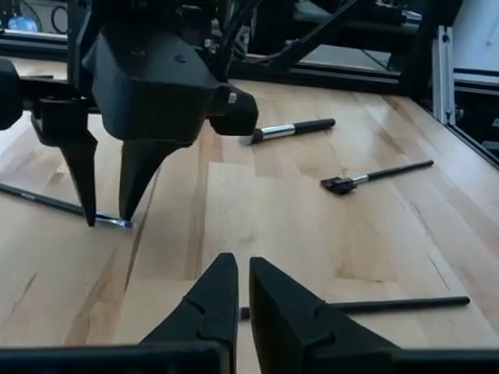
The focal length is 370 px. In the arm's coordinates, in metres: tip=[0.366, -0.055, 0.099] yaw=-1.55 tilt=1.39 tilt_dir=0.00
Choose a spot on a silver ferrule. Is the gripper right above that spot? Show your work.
Silver ferrule: pixel (280, 130)
Going straight down, the gripper lands: below the image
Gap right in the image ≈ 0.069 m
Gap up in the image ≈ 0.311 m
Image right, in the arm's axes = (cos(yaw), sin(yaw)) = (cos(-1.55), sin(-1.55)) = (0.021, -1.000)
Image up, in the arm's axes = (-sin(yaw), cos(yaw)) = (1.000, 0.021)
Move = gap right × image right + gap up × image up = 0.069 × (0.021, -1.000) + 0.311 × (1.000, 0.021) = (0.312, -0.062) m
Target = tip + move = (0.366, -0.055) + (0.312, -0.062) = (0.678, -0.117) m
Distance to move = √(0.312² + (-0.062)²) = 0.318 m
Lined up (within 0.02 m)? 0.318 ≥ 0.02, so no
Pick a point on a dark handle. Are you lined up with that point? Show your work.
Dark handle: pixel (309, 126)
Going straight down, the gripper lands: below the image
Gap right in the image ≈ 0.108 m
Gap up in the image ≈ 0.334 m
Image right, in the arm's axes = (cos(yaw), sin(yaw)) = (cos(-1.55), sin(-1.55)) = (0.021, -1.000)
Image up, in the arm's axes = (-sin(yaw), cos(yaw)) = (1.000, 0.021)
Move = gap right × image right + gap up × image up = 0.108 × (0.021, -1.000) + 0.334 × (1.000, 0.021) = (0.336, -0.101) m
Target = tip + move = (0.366, -0.055) + (0.336, -0.101) = (0.702, -0.156) m
Distance to move = √(0.336² + (-0.101)²) = 0.351 m
Lined up (within 0.02 m)? 0.351 ≥ 0.02, so no
